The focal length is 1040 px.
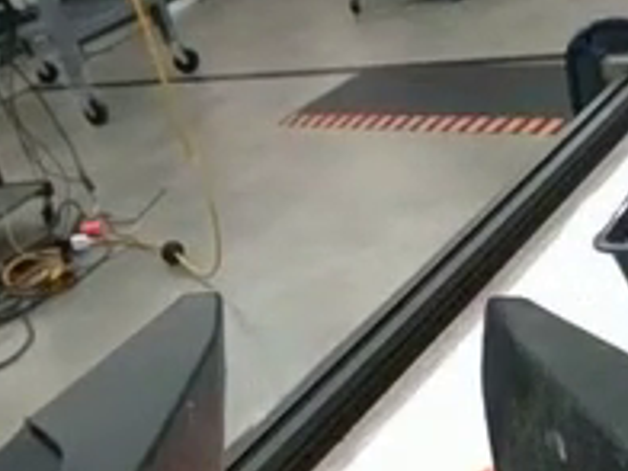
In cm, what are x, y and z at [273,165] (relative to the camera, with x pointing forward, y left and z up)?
(339.9, 13.6, 23.5)

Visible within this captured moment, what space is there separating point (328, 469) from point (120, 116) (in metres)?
4.228

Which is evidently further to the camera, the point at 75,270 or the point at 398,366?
the point at 75,270

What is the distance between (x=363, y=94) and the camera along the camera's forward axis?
3.761 meters

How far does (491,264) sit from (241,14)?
203.63 inches

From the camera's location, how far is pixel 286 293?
257.3 cm

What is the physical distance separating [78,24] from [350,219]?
2.644 m

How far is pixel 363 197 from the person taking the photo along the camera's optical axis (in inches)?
116.31

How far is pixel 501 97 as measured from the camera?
3.313 meters

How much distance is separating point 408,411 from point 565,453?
1.117ft

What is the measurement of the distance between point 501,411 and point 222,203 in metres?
3.131

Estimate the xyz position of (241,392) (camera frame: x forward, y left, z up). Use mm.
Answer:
(2233, 157, -330)

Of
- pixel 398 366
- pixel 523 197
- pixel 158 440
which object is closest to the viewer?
pixel 158 440

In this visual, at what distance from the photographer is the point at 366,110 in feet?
11.763

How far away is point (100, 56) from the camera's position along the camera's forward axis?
17.844 feet

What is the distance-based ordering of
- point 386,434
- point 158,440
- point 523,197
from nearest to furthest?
point 158,440 → point 386,434 → point 523,197

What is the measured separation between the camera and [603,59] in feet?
2.308

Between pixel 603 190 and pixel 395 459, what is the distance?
22.0 centimetres

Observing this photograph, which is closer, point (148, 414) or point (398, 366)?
point (148, 414)

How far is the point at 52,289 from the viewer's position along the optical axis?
3004 mm

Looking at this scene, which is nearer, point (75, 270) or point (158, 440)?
point (158, 440)

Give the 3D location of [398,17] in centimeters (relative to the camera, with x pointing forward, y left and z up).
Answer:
(450.3, -36.4, 95.4)

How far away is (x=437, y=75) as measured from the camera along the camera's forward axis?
3.703 m
